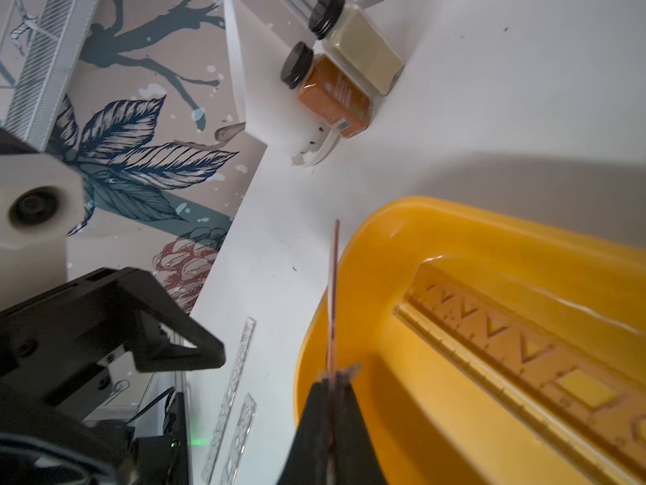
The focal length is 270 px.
[request] Okay, how far behind the spot at pixel x=474, y=380 does the spot at pixel x=138, y=177 sit? Measure in inches. Digits only.
[reply] 15.4
[request] Guess how far the spot at pixel x=437, y=363 is from the lens. Measure in inches. Digits only.
[reply] 7.2
[request] Looking at this photo, would you say the spot at pixel x=576, y=325 is nearer to the camera than the spot at pixel x=376, y=93? Reply YES or NO.
[reply] YES
[request] The spot at pixel x=592, y=260 is how far from the camera? Measure in inches. Digits only.
[reply] 3.8
